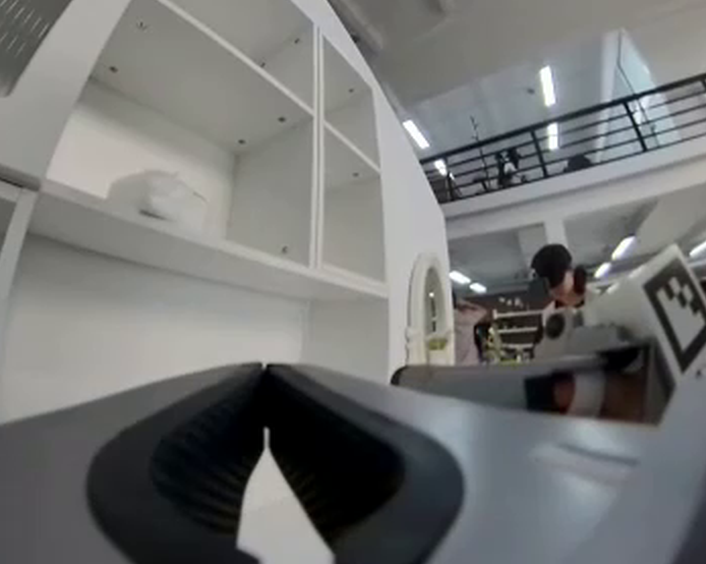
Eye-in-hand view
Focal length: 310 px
**Question:** Please tell me the depth of point 41,151 as seen from the camera.
**Answer:** Depth: 15.4 cm.

**Question:** Estimate the distance between the camera and point 416,86.
**Answer:** Its depth is about 489.4 cm.

**Question:** What's the range from the camera to point 326,92?
**Answer:** That's 84.2 cm.

**Question:** Point 116,257 and point 267,351: which of them is farther from the lens?
**Answer:** That's point 267,351.

**Question:** Identify whichever of point 312,393 and point 525,90 lies farther from the camera.
**Answer:** Point 525,90, it's more distant.

**Question:** Compute the norm of the vector from point 416,86 to point 41,151.
**Answer:** About 596.0 cm.

